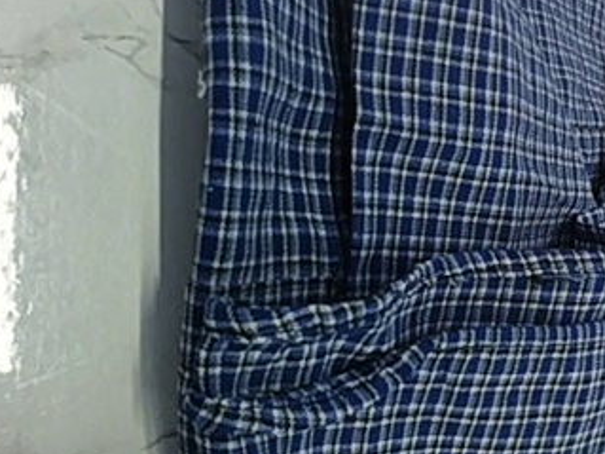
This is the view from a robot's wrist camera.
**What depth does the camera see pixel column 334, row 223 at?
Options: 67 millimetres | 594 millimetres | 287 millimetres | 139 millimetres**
139 millimetres

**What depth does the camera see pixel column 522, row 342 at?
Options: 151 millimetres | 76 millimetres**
151 millimetres

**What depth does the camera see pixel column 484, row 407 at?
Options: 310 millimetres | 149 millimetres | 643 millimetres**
149 millimetres

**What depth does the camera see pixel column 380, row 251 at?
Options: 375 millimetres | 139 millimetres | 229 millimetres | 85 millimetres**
139 millimetres

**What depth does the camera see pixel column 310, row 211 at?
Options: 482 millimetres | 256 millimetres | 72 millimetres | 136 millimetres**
136 millimetres

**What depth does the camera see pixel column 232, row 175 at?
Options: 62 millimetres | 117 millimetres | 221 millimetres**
117 millimetres

